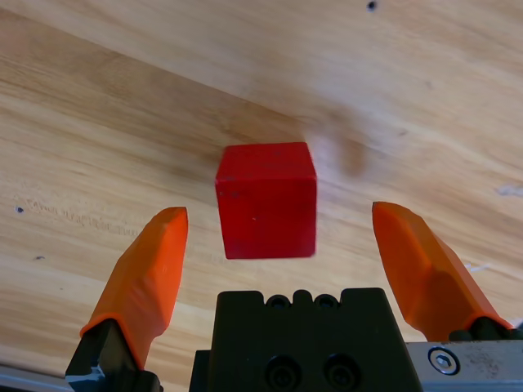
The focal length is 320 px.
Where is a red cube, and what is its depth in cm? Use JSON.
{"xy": [265, 181], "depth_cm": 12.3}
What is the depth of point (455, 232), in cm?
18.3
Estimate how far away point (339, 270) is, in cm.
19.8
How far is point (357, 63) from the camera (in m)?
0.141
